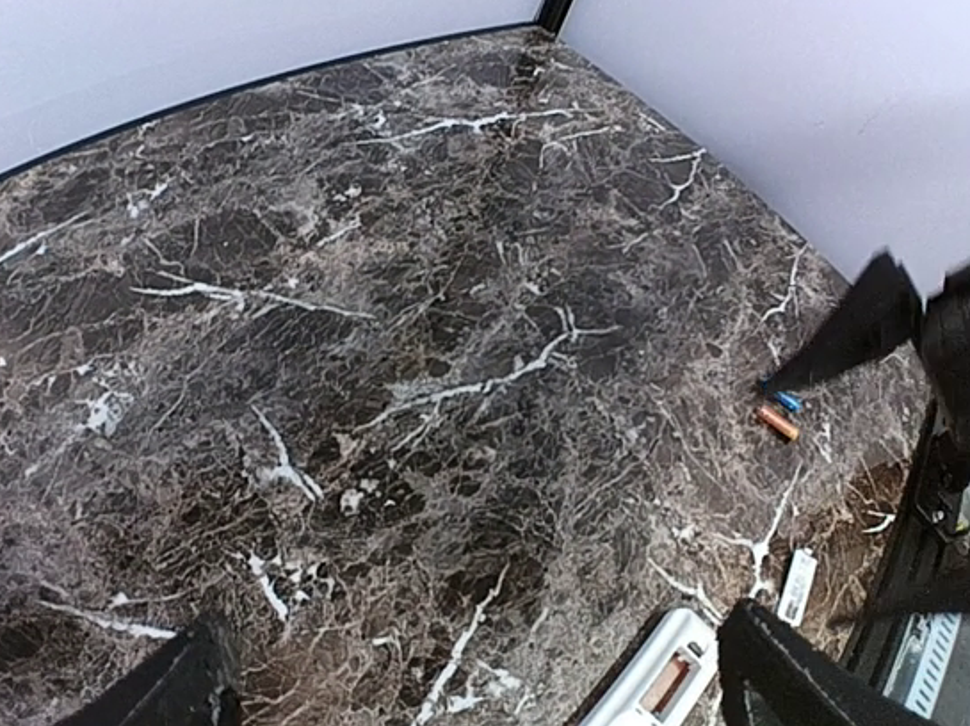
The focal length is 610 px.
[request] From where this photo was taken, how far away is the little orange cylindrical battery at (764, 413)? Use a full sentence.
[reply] From where the picture was taken, the little orange cylindrical battery at (764, 413) is about 46.3 centimetres away.
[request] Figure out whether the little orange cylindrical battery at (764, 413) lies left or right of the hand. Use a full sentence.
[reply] Compared with the jaws, the little orange cylindrical battery at (764, 413) is off to the right.
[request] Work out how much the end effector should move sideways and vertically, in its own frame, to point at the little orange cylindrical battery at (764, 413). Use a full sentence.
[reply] The in-plane displacement from the gripper axis to the little orange cylindrical battery at (764, 413) amounts to 24.2 centimetres to the right and 17.0 centimetres down.
